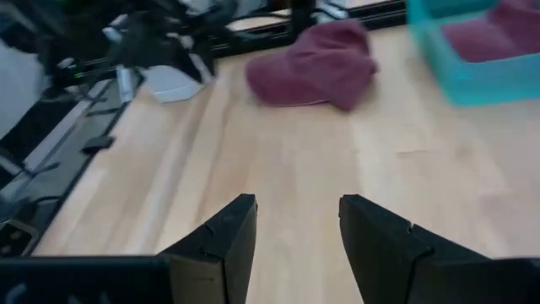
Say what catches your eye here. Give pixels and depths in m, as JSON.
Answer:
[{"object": "hat", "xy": [325, 67], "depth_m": 0.396}]

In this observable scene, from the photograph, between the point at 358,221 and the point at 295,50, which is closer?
the point at 358,221

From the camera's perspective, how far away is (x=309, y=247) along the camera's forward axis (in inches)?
10.83

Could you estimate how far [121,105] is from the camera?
1.817 ft

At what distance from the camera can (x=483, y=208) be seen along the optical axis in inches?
10.22

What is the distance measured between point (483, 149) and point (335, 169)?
0.162 metres

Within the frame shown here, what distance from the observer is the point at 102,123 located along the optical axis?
1.712ft

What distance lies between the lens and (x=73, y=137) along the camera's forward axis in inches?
20.33

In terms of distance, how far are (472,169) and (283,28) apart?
1.418 ft

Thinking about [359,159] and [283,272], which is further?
[359,159]

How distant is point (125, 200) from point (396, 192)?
0.346 m

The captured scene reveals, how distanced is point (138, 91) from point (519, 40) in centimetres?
62.3

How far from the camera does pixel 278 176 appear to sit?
0.342m

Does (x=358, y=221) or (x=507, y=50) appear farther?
(x=507, y=50)

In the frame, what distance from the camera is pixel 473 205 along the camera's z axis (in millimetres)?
263

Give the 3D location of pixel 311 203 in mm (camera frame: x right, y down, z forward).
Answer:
(44, 55, 306)

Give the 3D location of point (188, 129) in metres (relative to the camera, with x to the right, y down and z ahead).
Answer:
(-0.136, -0.040, 0.447)

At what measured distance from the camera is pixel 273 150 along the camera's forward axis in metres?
0.373
